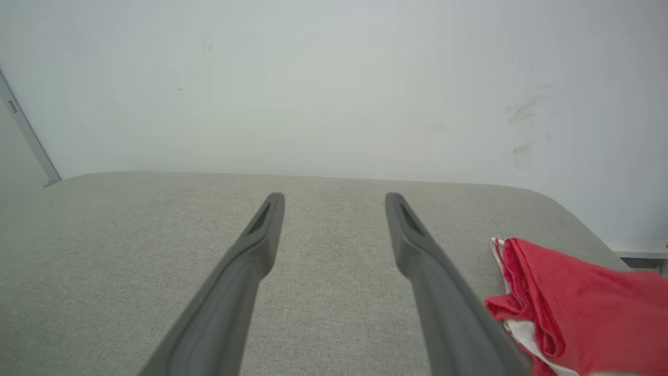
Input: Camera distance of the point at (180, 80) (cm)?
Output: 64.6 centimeters
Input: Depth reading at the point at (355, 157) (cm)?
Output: 67.5 centimeters
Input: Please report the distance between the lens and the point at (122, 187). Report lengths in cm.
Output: 52.4 centimeters
